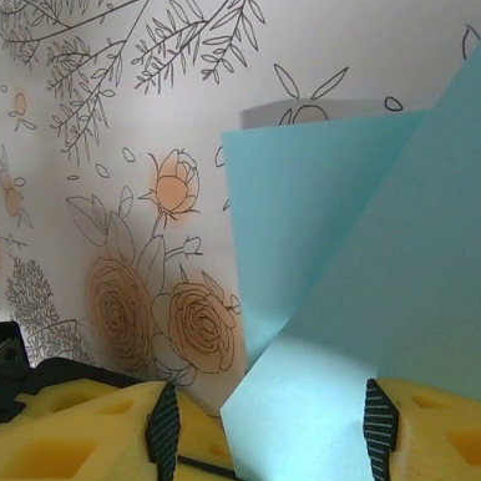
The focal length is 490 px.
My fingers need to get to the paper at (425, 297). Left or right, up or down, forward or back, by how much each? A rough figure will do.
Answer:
The fingertips need to go 3 centimeters to the right, 2 centimeters up and 0 centimeters forward.
